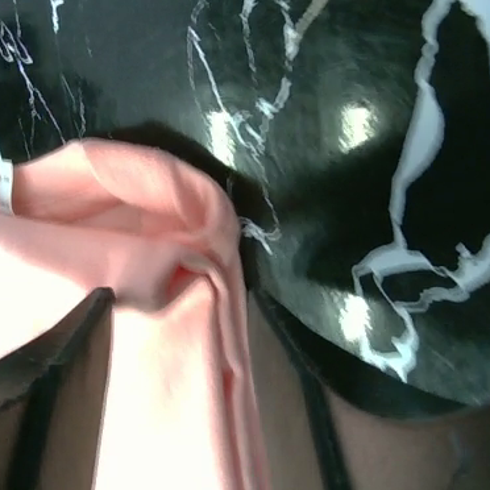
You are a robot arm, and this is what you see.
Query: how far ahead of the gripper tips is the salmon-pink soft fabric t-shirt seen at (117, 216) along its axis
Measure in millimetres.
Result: 44 mm from the fingertips.
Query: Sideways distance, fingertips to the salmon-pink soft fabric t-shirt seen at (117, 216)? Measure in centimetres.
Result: Looks like 2.3 cm left.
